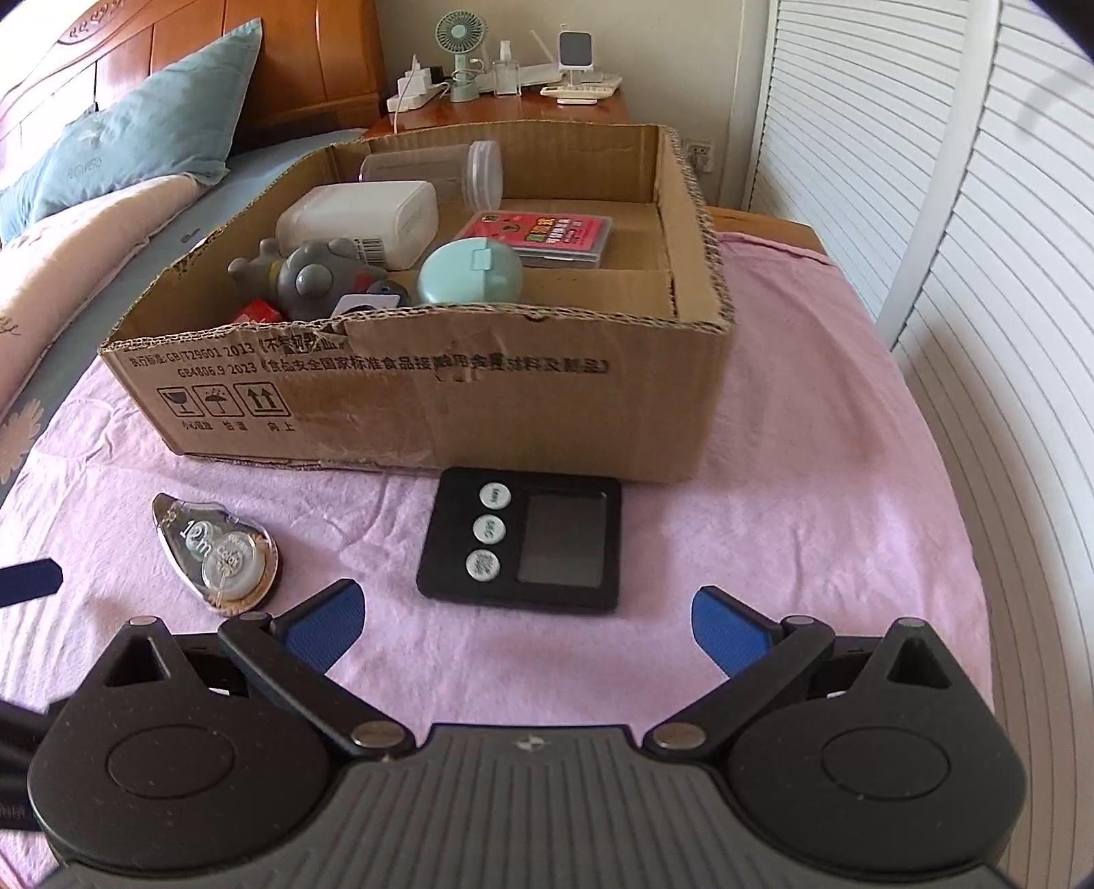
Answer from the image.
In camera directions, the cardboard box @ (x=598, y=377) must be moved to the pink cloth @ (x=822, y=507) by 9.8 cm to the right, 4.3 cm down and 3.4 cm forward.
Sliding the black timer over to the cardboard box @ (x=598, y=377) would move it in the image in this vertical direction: up.
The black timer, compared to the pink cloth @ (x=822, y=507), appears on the left side in the image.
